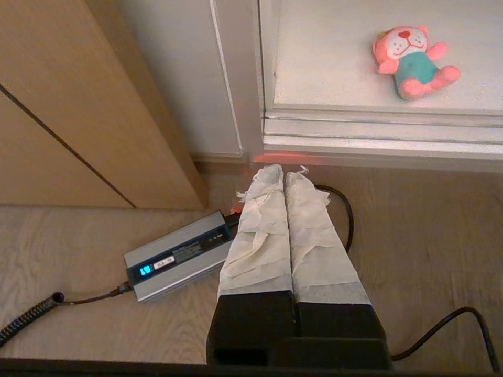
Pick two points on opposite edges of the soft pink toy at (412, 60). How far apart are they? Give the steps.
Real size ≈ 16.1 cm
Opposite edges: (395, 27), (430, 94)
Apparent size = √((430 - 395)² + (94 - 27)²) = 76 px
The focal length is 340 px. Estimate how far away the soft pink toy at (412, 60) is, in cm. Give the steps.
Distance from the camera = focal length · real size / apparent size = 340 · 16.1 / 76 = 72.0 cm
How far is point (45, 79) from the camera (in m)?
0.368
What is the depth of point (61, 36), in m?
0.312
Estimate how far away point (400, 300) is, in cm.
64.4
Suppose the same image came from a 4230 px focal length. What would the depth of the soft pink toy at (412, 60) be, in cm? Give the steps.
Distance from the camera = focal length · real size / apparent size = 4230 · 16.1 / 76 = 896.1 cm
